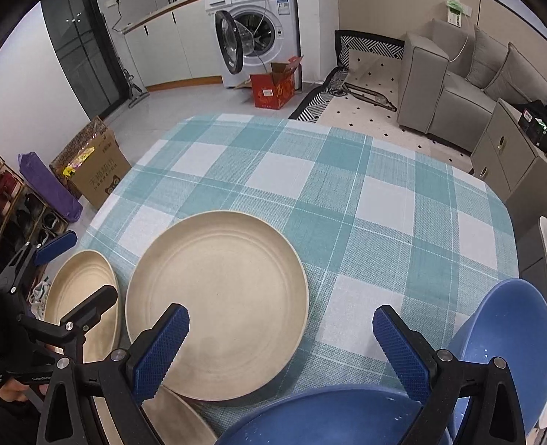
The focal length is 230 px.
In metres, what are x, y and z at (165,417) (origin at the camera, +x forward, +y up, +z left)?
(0.147, -0.193, 0.114)

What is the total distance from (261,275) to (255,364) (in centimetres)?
9.2

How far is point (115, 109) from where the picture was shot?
5.791 ft

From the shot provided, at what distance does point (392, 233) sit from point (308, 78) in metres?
1.448

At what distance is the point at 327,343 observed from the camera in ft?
0.617

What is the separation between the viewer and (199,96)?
1572 mm

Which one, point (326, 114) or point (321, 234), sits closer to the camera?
point (321, 234)

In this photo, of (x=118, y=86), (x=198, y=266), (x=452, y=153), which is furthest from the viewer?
(x=118, y=86)

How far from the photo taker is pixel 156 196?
0.324m

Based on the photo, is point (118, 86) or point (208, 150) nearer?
point (208, 150)

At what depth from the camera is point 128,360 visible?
0.194 ft

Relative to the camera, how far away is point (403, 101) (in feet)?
3.049

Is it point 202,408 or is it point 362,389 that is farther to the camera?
point 202,408

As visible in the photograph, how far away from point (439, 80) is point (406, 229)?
104.6cm

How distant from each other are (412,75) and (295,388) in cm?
124.7

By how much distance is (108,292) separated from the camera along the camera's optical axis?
131mm

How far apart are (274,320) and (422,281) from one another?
0.547ft

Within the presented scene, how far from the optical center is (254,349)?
0.615ft

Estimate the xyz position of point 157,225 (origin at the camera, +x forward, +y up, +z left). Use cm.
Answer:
(29.1, -0.1, 16.3)

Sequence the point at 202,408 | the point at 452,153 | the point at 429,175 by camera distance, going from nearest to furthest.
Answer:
1. the point at 202,408
2. the point at 429,175
3. the point at 452,153

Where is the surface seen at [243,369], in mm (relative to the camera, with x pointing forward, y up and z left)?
(176, -133, 29)

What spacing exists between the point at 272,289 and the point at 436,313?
0.182m

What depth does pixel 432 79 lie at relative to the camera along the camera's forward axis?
72.6cm
